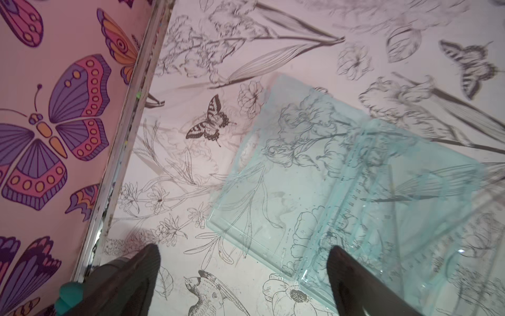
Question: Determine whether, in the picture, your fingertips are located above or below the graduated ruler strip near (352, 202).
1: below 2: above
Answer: 1: below

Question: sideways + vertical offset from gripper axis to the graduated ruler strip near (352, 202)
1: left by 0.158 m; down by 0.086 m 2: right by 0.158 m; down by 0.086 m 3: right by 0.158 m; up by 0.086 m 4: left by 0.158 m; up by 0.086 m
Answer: 2: right by 0.158 m; down by 0.086 m

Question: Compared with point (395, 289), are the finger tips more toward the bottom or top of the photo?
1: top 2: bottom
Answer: 1: top

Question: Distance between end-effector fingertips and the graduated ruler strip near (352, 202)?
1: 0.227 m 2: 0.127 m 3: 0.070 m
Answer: 1: 0.227 m

